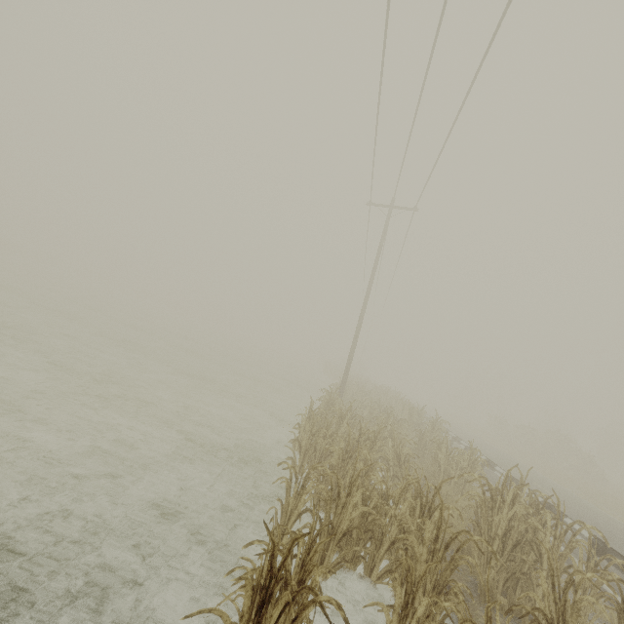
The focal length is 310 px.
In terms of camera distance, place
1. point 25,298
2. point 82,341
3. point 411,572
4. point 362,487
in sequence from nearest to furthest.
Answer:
point 411,572 < point 362,487 < point 82,341 < point 25,298

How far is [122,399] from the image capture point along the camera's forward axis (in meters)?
8.98

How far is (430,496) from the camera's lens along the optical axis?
8.37 m

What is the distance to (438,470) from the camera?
9852mm

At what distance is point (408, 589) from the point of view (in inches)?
119

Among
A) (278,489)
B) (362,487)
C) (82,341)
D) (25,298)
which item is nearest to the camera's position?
(362,487)

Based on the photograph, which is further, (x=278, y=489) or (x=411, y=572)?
(x=278, y=489)

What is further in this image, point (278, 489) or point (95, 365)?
point (95, 365)

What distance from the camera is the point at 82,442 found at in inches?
241

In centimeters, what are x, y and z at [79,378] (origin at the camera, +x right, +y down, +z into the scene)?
(-700, 201, 939)

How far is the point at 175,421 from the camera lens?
8727 millimetres

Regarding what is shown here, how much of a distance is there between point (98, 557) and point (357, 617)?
11.3 ft

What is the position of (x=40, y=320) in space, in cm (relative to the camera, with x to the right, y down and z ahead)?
(-1338, 41, 1538)

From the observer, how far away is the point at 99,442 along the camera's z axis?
6.35 metres

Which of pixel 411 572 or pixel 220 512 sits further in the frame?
pixel 220 512

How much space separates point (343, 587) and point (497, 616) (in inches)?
105

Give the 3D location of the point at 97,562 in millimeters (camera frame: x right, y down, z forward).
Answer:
(-2556, 2987, 3727)

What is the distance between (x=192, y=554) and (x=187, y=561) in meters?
0.14

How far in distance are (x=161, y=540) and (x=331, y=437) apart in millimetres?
4336

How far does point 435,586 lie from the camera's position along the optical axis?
3.72m

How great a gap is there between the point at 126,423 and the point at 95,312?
21432mm

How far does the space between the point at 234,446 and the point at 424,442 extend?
708 cm

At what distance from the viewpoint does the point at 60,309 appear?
67.4 feet
